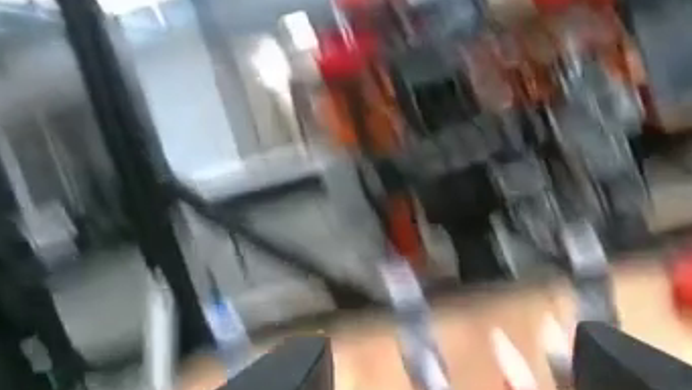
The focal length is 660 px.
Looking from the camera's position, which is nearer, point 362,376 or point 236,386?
point 236,386

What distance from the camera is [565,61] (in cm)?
247.5

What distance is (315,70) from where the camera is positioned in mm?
3090

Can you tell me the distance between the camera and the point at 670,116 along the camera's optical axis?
2.335 meters

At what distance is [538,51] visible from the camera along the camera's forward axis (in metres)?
2.500

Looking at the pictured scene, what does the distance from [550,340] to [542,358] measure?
36mm

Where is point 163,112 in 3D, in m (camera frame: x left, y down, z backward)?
(1.014, -0.453, -3.785)

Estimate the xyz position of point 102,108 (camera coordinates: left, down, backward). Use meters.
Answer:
(0.271, -0.095, -0.761)

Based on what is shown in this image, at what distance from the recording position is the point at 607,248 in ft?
2.391

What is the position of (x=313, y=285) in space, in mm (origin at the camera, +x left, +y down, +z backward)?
(37, 108, -779)

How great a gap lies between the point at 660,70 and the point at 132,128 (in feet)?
6.927

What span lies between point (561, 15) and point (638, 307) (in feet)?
6.906

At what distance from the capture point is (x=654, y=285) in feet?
2.084

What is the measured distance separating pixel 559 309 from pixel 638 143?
2.020 m

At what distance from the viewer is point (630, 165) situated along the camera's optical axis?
2.448 m

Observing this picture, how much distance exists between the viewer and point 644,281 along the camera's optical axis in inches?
25.75

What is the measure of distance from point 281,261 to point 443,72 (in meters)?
0.295

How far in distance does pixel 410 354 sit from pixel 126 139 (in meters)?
0.416

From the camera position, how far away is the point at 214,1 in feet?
11.693
